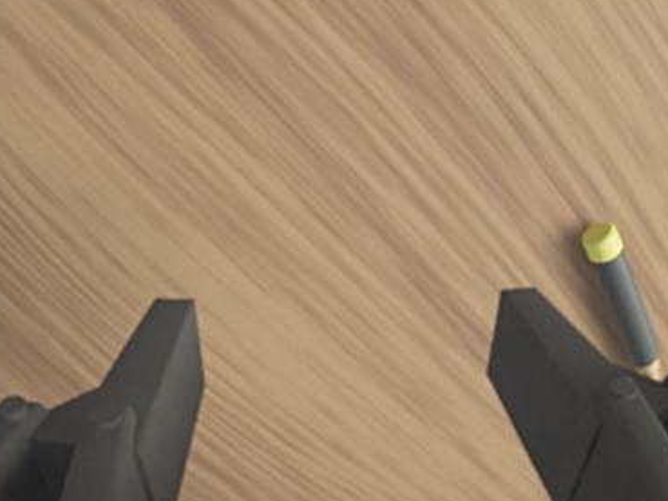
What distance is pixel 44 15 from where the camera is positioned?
0.545ft

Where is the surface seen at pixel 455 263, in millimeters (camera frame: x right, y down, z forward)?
(50, 6, 212)

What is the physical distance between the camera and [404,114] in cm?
18.8

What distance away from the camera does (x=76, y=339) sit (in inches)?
8.66

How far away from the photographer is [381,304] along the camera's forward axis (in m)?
0.217

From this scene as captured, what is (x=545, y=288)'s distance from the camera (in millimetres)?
218

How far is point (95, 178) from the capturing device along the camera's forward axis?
192 mm

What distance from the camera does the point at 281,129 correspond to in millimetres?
189

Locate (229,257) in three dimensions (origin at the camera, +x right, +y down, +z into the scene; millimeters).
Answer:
(-42, 3, 207)

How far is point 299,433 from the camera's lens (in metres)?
0.243

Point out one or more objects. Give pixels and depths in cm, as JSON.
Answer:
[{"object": "marker", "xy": [623, 295], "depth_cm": 20.5}]
